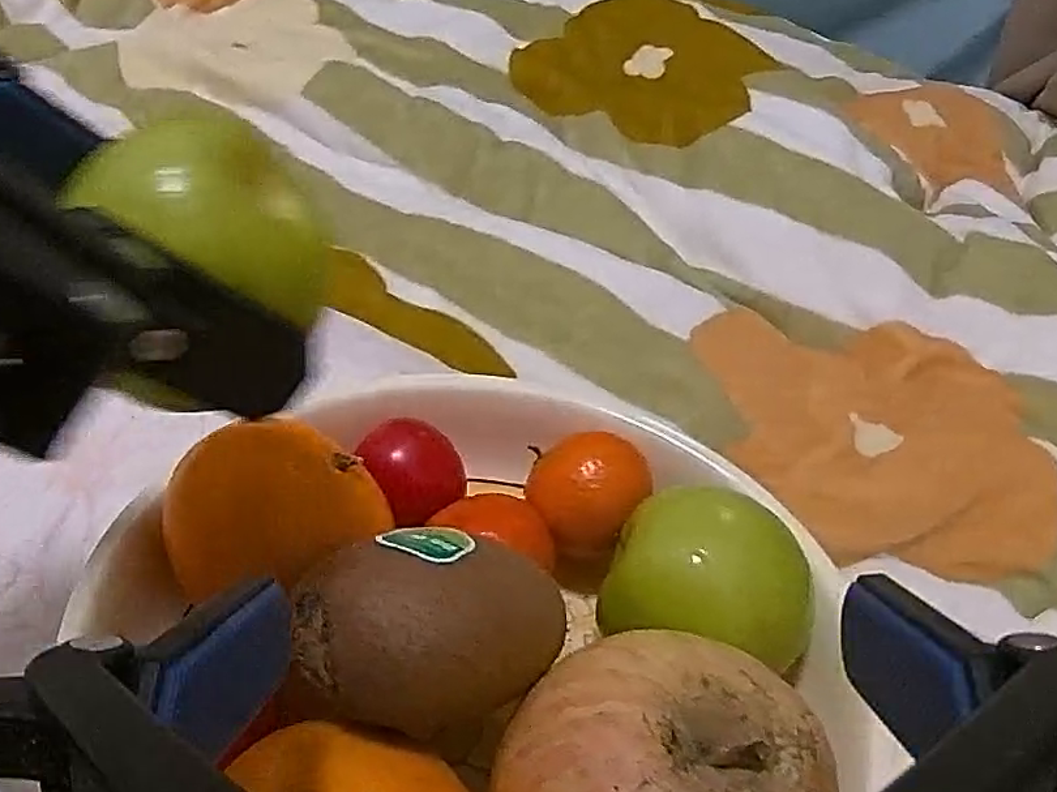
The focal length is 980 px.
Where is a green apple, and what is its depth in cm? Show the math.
Pixel: (707, 559)
Endpoints: (617, 550), (812, 593)
Apparent size = √((812 − 617)² + (593 − 550)²) = 200 px
Actual size ≈ 4.9 cm
Depth = focal length × actual size / apparent size = 980 × 4.9 / 200 = 24.0 cm
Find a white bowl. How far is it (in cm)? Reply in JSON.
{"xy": [127, 594], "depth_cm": 21.7}
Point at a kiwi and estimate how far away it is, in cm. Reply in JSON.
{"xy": [416, 629], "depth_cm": 17.8}
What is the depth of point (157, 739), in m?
0.074
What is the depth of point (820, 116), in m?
0.816
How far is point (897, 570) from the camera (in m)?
0.543
